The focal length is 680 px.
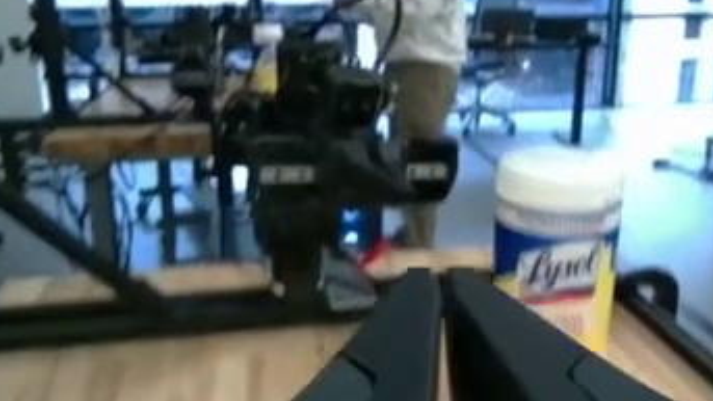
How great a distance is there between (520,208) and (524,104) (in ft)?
14.501

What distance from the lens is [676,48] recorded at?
4.964m

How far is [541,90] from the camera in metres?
4.753

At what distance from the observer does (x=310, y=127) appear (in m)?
0.537

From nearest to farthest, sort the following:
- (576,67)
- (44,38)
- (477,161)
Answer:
(44,38) → (477,161) → (576,67)

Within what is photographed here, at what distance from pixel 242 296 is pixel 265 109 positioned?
11.91 inches

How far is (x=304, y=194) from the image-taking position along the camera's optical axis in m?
0.550

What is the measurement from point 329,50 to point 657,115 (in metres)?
5.006

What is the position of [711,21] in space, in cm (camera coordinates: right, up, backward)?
(266.2, 133.8, -489.0)

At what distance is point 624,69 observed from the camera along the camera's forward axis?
16.359ft

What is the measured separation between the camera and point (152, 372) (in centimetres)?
66.1

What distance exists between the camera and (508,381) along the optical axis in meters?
0.073

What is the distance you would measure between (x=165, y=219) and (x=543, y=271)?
8.603 ft

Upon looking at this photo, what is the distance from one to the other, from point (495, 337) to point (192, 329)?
0.683 m

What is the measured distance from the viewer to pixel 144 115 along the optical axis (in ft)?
5.950

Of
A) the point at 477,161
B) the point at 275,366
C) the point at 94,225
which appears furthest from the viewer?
the point at 477,161

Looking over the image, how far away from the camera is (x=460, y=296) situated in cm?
9.5

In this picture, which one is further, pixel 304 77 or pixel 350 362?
pixel 304 77

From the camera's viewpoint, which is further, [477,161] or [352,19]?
[477,161]

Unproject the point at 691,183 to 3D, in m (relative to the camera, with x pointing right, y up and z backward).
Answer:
(1.848, 0.092, -3.636)

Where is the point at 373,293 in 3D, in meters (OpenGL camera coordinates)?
(0.019, -0.103, -0.755)

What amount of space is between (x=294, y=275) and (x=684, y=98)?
515.1cm

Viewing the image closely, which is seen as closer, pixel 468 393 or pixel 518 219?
pixel 468 393
